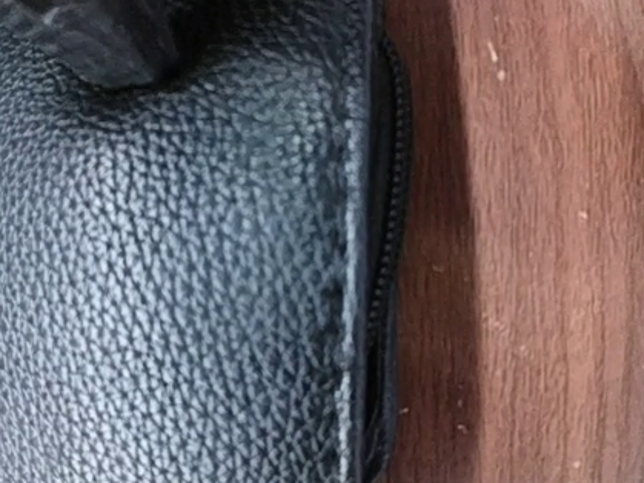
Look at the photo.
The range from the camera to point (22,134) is 0.070 metres.
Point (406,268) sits 0.093 metres from the camera.
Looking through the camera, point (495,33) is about 0.085 metres away.
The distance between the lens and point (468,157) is 0.089 metres.
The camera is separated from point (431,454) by 0.096 metres.
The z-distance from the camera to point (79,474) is 0.063 metres.
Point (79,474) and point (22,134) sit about 0.051 metres from each other.
